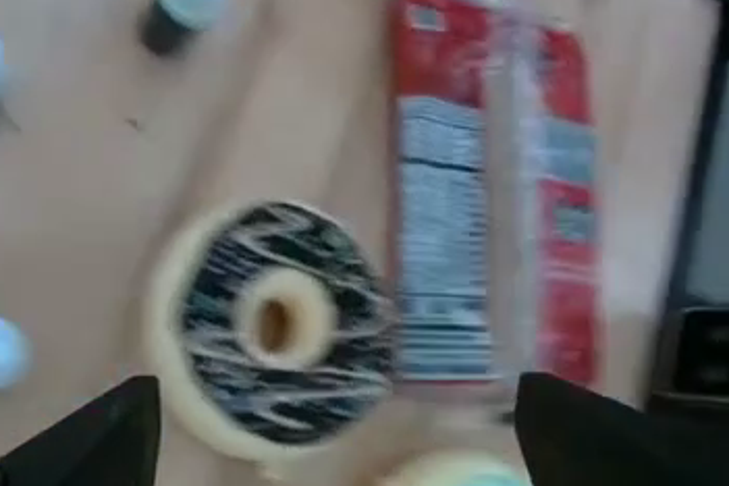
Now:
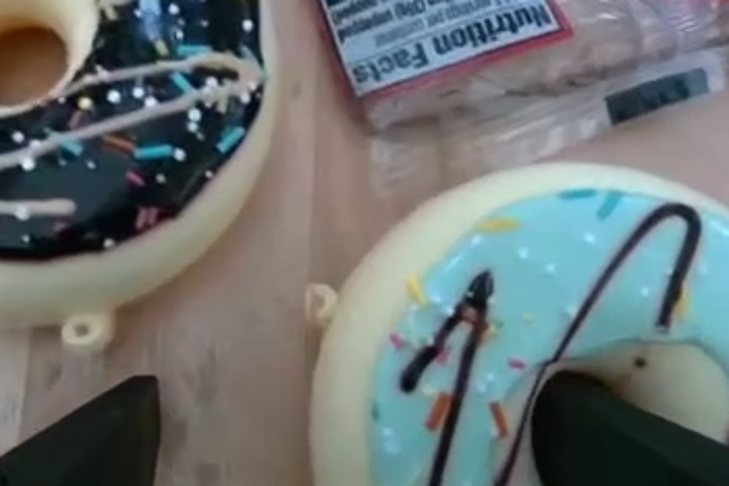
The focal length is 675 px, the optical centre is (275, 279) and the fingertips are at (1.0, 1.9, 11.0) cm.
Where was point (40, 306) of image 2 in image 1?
[264, 458]
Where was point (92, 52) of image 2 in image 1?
[324, 355]
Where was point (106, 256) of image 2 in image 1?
[302, 447]
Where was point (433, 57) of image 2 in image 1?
[437, 373]
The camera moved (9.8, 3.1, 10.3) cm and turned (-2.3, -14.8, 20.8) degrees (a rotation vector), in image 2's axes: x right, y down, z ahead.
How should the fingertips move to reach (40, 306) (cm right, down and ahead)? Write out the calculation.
Same point in image 1: (264, 458)
Lens distortion: small
Corrected for the turn = (264, 458) rotated by (2.3, 14.8, -20.8) degrees = (500, 396)
Shift in x = 500 - 40 = 460 px
Pixels from centre = 500 - 275 = 225 px
Depth = (focal length * move right - pixels from centre * move ahead) / shift = (675 * 9.8 - 225 * 10.3) / 460 = (6615 - 2317.5) / 460 = 4297.5 / 460 = 9.3 cm
Right of the camera = (x - centre x) * depth / focal length = (40 - 275) * 9.3 / 675 = -3.2 cm
Down from the camera = (y - centre y) * depth / focal length = (306 - 279) * 9.3 / 675 = 0.4 cm
Offset = (right, down, depth) - fingertips = (-3.2, 0.4, 9.3) - (1.0, 1.9, 11.0) = (-4.2, -1.5, -1.7) cm
Between the fingers? no
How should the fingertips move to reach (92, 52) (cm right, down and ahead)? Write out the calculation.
Same point in image 1: (324, 355)
Lens distortion: small
Corrected for the turn = (324, 355) rotated by (2.3, 14.8, -20.8) degrees = (523, 276)
Shift in x = 523 - 92 = 431 px
Pixels from centre = 523 - 275 = 248 px
Depth = (focal length * move right - pixels from centre * move ahead) / shift = (675 * 9.8 - 248 * 10.3) / 431 = (6615 - 2554.4) / 431 = 4060.6 / 431 = 9.4 cm
Right of the camera = (x - centre x) * depth / focal length = (92 - 275) * 9.4 / 675 = -2.5 cm
Down from the camera = (y - centre y) * depth / focal length = (52 - 279) * 9.4 / 675 = -3.2 cm
Offset = (right, down, depth) - fingertips = (-2.5, -3.2, 9.4) - (1.0, 1.9, 11.0) = (-3.5, -5.1, -1.6) cm
Between the fingers? no
